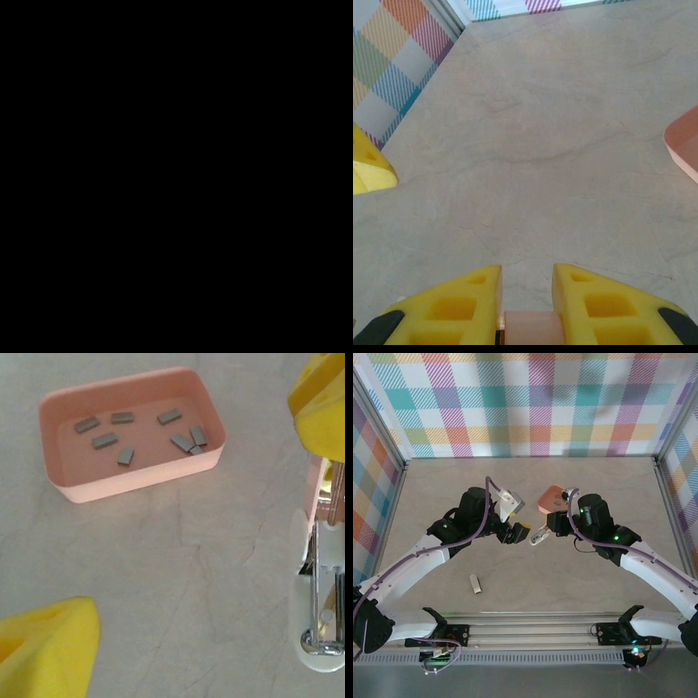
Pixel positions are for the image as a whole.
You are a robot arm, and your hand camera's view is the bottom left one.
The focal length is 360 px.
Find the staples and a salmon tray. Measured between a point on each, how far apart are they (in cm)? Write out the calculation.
Staples: pixel (103, 440), depth ≈ 40.5 cm
Salmon tray: pixel (134, 479), depth ≈ 35.8 cm
Offset across the image ≈ 6.4 cm
Depth offset = 40.5 − 35.8 = 4.7 cm
Total distance = √(offset across the image² + depth offset²) = √(6.4² + 4.7²) = 7.9 cm
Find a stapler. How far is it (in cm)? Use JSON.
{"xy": [332, 570], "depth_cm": 14.6}
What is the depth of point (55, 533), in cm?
35.0
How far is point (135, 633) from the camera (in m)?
0.308
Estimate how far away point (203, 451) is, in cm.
41.4
